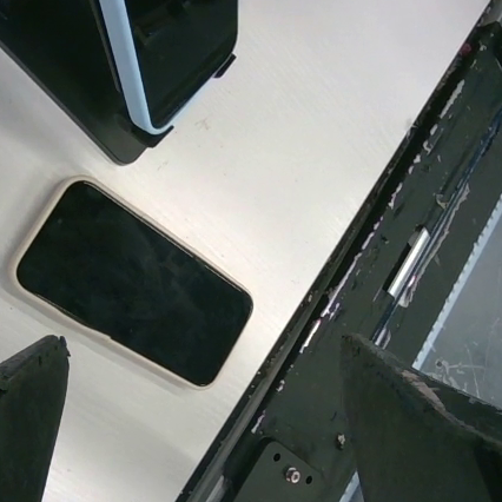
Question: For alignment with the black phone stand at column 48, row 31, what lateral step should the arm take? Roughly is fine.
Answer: 8 centimeters left

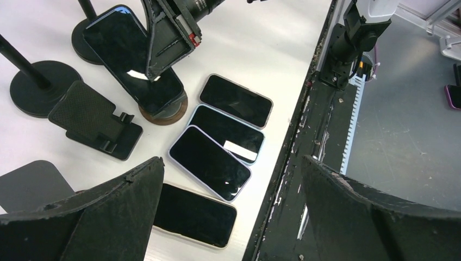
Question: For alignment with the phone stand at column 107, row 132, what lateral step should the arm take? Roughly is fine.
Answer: 19 centimeters left

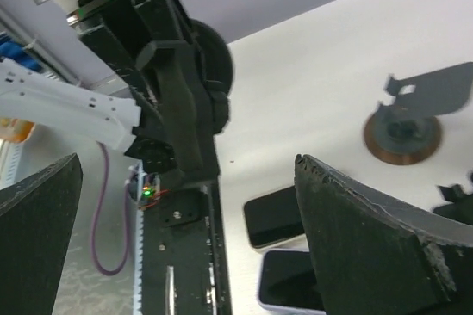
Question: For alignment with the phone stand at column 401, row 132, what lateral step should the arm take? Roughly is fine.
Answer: 28 centimeters right

